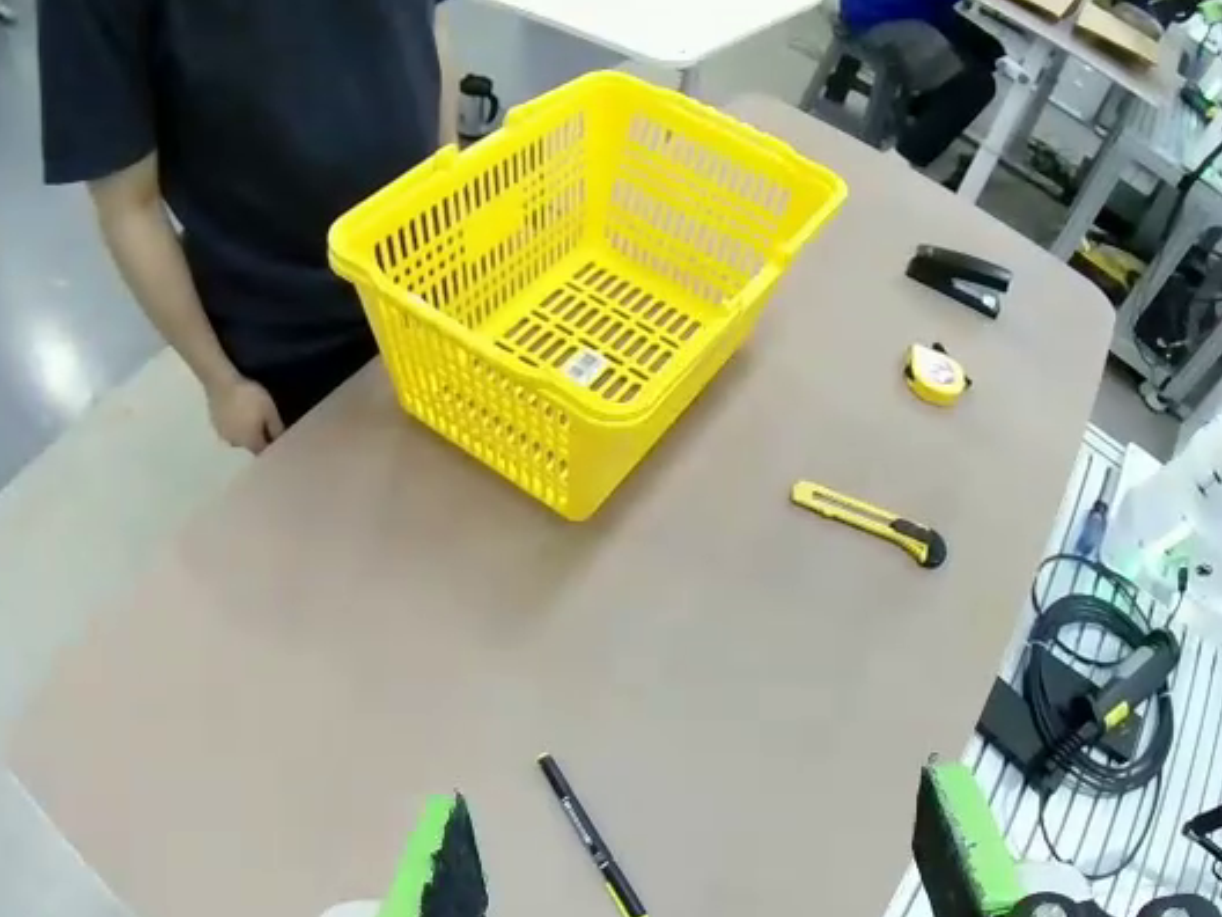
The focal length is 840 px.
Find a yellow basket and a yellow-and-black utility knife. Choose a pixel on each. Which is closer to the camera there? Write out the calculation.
Yellow basket: at (586, 279), depth ≈ 79.3 cm
Yellow-and-black utility knife: at (869, 524), depth ≈ 69.8 cm
Compare the depths: 69.8 < 79.3
Closer: yellow-and-black utility knife
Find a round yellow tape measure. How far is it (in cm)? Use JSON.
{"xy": [936, 376], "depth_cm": 79.3}
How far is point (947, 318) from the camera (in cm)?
87.6
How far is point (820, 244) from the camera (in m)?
0.898
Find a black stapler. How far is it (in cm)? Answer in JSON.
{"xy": [959, 279], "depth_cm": 88.2}
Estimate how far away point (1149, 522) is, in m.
0.912
